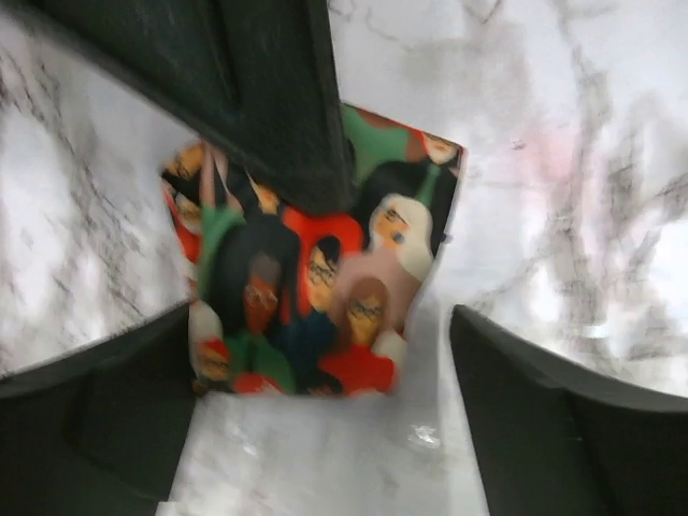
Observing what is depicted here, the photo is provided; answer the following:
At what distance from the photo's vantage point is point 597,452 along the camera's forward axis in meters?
0.06

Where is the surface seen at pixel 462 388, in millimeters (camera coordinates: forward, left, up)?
(136, -38, -41)

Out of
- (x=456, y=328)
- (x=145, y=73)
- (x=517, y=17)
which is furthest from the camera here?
(x=517, y=17)

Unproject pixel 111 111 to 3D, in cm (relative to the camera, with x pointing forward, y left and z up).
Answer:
(15.5, 8.8, 5.7)

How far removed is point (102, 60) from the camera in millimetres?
86

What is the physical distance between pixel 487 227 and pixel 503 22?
8.4 cm

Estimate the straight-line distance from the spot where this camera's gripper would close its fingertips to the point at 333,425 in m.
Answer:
0.04

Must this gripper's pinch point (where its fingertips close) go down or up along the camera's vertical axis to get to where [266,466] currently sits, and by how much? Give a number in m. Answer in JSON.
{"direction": "down", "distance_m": 0.058}

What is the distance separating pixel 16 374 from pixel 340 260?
0.07 meters

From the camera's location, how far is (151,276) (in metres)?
0.15

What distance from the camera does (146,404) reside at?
99 millimetres

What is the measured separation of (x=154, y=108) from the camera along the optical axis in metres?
0.16

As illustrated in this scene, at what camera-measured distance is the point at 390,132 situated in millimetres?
106

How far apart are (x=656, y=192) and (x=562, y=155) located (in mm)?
44

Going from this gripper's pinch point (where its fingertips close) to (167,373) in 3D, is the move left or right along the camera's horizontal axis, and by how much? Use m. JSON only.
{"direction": "left", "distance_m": 0.041}

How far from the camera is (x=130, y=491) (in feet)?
0.30

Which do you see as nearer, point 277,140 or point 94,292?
point 277,140

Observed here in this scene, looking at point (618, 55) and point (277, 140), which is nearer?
point (277, 140)

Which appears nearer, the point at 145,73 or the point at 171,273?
the point at 145,73

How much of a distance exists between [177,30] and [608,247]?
0.563 feet

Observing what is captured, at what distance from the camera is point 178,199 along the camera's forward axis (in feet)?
0.42

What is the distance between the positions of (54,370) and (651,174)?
0.706 ft

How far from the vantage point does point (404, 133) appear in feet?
0.35

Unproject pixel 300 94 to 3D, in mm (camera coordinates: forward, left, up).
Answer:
(97, 11, 39)

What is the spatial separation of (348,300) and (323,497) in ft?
0.33

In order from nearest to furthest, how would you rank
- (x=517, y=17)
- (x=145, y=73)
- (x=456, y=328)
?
(x=145, y=73) < (x=456, y=328) < (x=517, y=17)

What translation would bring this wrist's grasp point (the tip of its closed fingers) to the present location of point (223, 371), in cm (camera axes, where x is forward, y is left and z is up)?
(-3.8, 2.7, -1.0)
